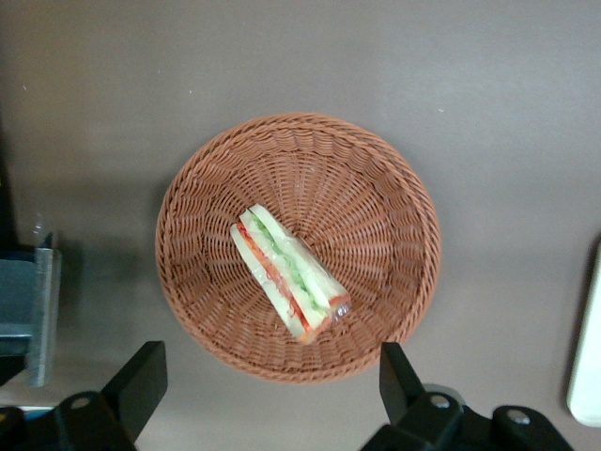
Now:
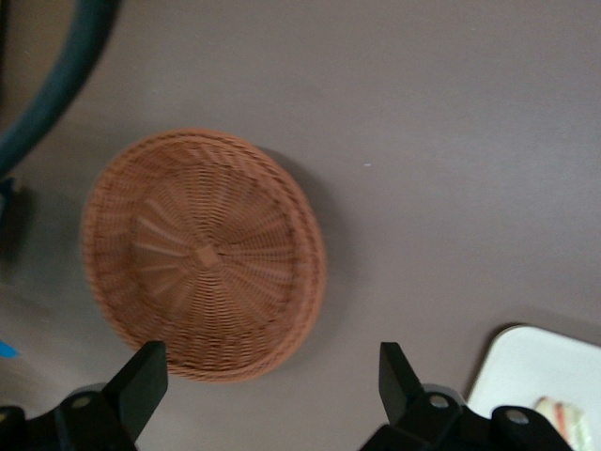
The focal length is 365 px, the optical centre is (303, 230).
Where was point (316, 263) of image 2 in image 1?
[430, 221]
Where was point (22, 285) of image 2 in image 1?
[84, 346]
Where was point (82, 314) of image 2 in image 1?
hidden
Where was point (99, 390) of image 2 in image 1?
on the gripper
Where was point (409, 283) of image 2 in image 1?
[507, 218]
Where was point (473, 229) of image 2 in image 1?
[560, 146]
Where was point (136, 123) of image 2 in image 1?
[177, 133]
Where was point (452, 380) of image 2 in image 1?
[566, 300]
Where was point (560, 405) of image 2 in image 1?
out of view
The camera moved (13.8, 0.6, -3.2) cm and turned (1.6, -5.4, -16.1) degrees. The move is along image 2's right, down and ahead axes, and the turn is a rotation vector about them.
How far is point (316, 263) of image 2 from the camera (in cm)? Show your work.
In image 1: (430, 221)
Lens distortion: small
Without the rotation = (430, 221) rotated by (-1.6, 5.4, 16.1) degrees = (466, 273)
Shift in x = 466 − 316 = 150 px
Pixels from centre = 466 − 303 = 163 px
Depth = (focal length × move right − pixels from centre × move ahead) / shift = (365 × 13.8 − 163 × (-3.2)) / 150 = (5037 − (-521.6)) / 150 = 5558.6 / 150 = 37.1 cm
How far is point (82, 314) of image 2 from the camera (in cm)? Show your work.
In image 1: hidden, so can't triangulate
Depth ≈ 51.9 cm
